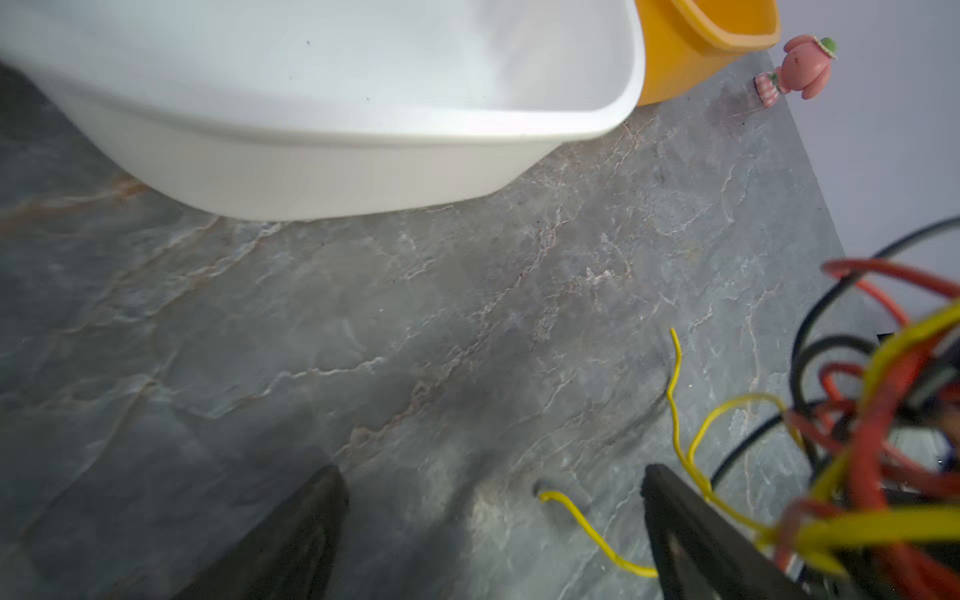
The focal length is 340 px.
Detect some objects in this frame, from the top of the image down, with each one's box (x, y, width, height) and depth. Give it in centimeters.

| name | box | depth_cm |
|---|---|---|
| yellow plastic bin | [636, 0, 144, 105] | 15.6 |
| pink toy figurine | [754, 34, 83, 74] | 34.0 |

